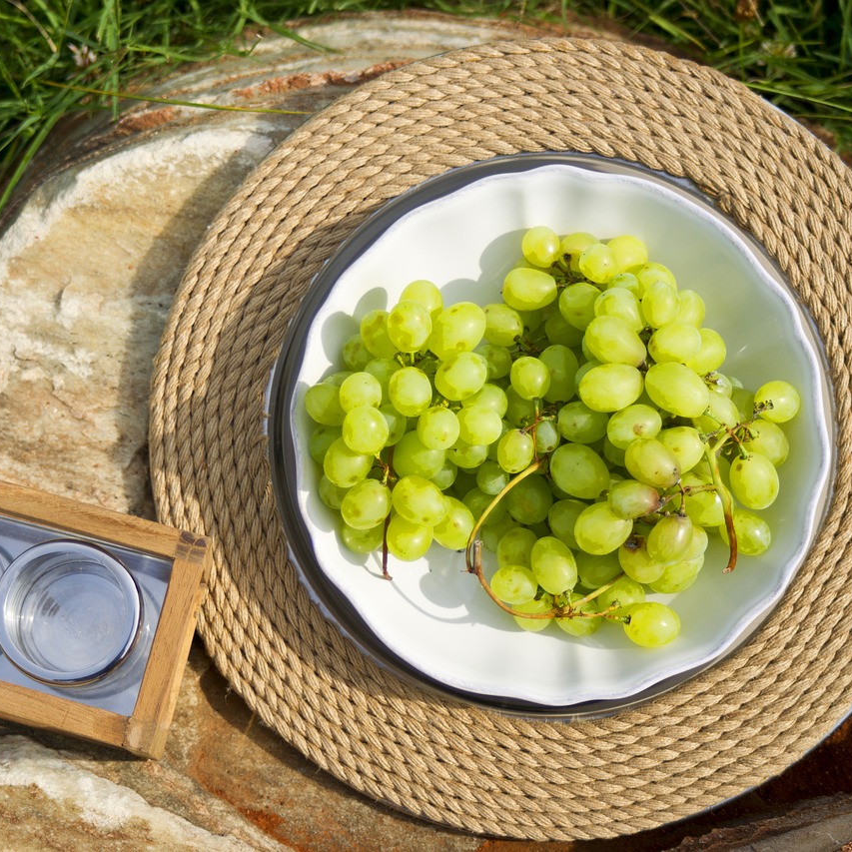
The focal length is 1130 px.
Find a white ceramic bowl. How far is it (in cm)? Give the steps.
Location: (471, 269)
Endpoints: (494, 706), (594, 158)
Span in pixels = √((594 − 494)² + (706 − 158)²) = 557 px
True span ≈ 26.1 cm
Distance from the camera = focal length × true span / span in pixels = 1130 × 26.1 / 557 = 52.9 cm
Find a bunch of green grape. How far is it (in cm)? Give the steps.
Location: (554, 437)
Endpoints: (306, 404), (781, 464)
Span in pixels = √((781 − 306)² + (464 − 404)²) = 479 px
True span ≈ 21.4 cm
Distance from the camera = focal length × true span / span in pixels = 1130 × 21.4 / 479 = 50.5 cm
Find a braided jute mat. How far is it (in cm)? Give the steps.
Location: (706, 705)
Endpoints: (343, 97), (770, 775)
Span in pixels = √((770 − 343)² + (775 − 97)²) = 801 px
True span ≈ 40.4 cm
Distance from the camera = focal length × true span / span in pixels = 1130 × 40.4 / 801 = 57.0 cm
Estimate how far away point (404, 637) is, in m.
0.52
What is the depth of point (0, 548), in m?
0.53
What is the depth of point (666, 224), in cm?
53.3
